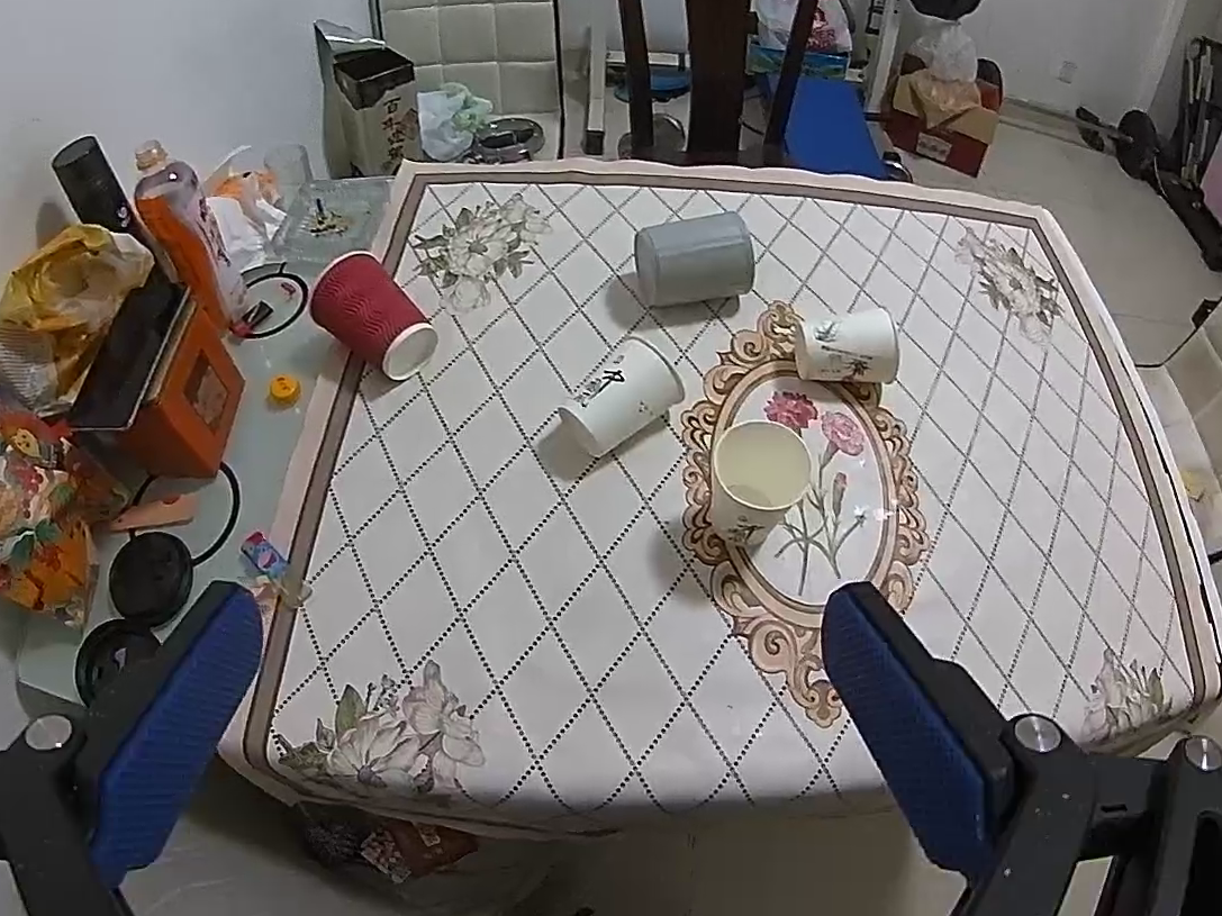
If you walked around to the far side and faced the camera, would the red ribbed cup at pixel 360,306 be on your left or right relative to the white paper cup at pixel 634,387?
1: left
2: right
2: right
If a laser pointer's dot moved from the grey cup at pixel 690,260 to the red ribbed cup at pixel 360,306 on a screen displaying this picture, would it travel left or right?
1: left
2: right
1: left
